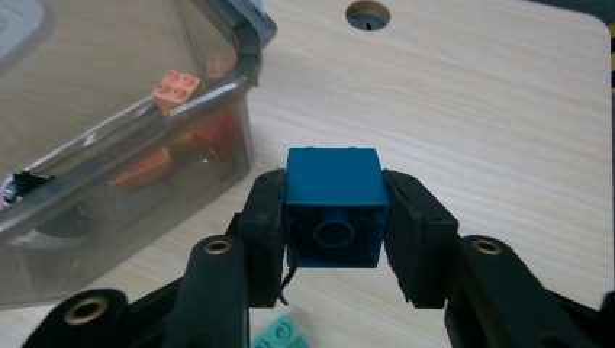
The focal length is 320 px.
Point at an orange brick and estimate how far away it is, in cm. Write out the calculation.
Pixel: (177, 89)
Endpoints: (153, 98), (195, 77)
Size in pixels = √((195 − 153)² + (98 − 77)²) = 47 px
True size ≈ 4.0 cm
Depth = focal length × true size / size in pixels = 320 × 4.0 / 47 = 27.2 cm
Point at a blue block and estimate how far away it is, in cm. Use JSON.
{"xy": [335, 199], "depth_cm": 8.8}
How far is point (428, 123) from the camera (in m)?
0.29
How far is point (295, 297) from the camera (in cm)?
23.1
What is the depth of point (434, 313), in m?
0.23
